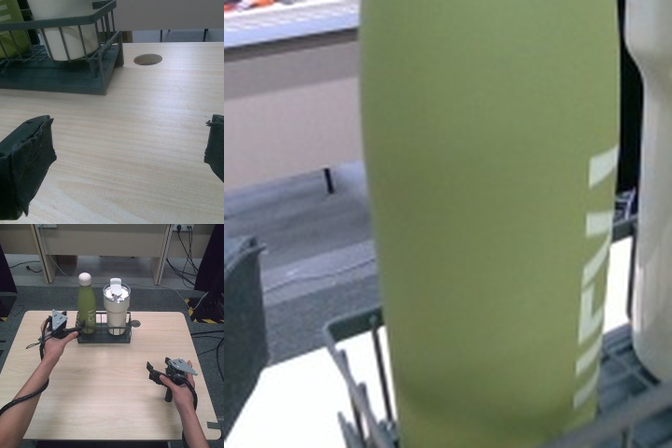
Query: Check whether the point at (352, 174) lies at a greater depth than the green bottle at pixel (486, 172).
Result: yes
Query: If I'm looking through this camera, how far away is the point at (481, 224) in inches? Round it.
Result: about 5in
Query: please estimate depth for the point at (419, 115)
Report lengths in inches. Round it.
Result: about 5in
